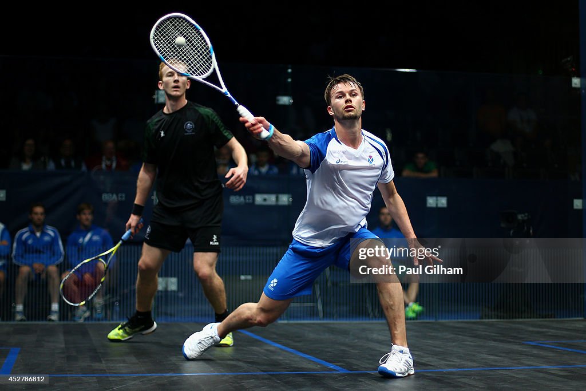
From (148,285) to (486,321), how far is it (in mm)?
3005

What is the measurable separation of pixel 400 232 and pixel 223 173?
5.16ft

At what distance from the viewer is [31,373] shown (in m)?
3.29

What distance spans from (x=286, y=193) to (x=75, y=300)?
216cm

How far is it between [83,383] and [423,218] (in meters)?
3.90

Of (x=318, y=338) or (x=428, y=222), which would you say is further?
(x=428, y=222)

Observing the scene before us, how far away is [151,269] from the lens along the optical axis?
420cm

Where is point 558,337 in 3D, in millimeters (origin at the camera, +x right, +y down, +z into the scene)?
(1717, 917, 4852)

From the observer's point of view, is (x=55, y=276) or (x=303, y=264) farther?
(x=55, y=276)

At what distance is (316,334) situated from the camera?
5.05 meters

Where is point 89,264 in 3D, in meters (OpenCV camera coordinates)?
(-1.32, 0.44, 4.86)

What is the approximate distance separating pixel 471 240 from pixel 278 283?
3.46m

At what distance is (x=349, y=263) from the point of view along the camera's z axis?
3.31m

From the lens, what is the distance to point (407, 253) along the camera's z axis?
20.7 ft

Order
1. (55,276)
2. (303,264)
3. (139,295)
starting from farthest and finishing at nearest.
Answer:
(55,276), (139,295), (303,264)

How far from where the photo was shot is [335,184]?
3.25 m

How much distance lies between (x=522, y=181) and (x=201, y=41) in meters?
3.83

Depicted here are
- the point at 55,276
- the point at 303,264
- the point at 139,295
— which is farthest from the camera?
the point at 55,276

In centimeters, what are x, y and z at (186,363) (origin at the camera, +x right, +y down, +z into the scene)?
(-51, 80, 358)

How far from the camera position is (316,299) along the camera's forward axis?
20.2 ft

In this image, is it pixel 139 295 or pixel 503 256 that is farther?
pixel 503 256

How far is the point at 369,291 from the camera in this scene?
620cm

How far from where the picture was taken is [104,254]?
4270 mm
